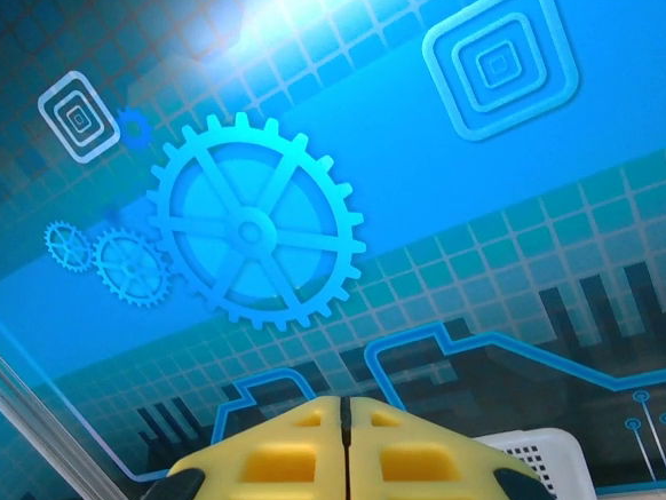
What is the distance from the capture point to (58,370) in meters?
0.78

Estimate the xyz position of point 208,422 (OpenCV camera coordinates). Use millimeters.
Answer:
(-203, 283, 732)

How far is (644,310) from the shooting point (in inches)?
18.20

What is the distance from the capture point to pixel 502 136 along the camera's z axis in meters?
0.43

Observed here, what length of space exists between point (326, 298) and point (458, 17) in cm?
34.0

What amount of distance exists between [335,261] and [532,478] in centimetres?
48.2

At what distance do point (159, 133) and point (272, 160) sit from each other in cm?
14.4

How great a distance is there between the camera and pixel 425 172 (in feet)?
1.53

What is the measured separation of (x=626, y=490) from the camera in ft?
1.80

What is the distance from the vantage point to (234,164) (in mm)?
524

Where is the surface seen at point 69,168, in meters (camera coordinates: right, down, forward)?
(-0.347, -0.107, 0.591)

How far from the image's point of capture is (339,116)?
466 millimetres

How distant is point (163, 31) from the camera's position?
1.570 ft

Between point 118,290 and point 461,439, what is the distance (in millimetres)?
680

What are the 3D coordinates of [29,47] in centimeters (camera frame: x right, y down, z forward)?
(-35.8, -23.9, 53.1)

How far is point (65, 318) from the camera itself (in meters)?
0.72

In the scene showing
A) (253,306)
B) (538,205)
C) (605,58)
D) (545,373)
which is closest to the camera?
(605,58)

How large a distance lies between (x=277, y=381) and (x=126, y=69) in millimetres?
449

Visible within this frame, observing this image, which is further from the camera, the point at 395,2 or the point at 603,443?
the point at 603,443

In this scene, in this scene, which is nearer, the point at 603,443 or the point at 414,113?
the point at 414,113

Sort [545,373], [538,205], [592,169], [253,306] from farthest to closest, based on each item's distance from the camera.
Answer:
[253,306] > [545,373] > [538,205] > [592,169]

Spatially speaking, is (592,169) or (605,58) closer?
(605,58)

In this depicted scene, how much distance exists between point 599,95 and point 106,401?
33.25 inches
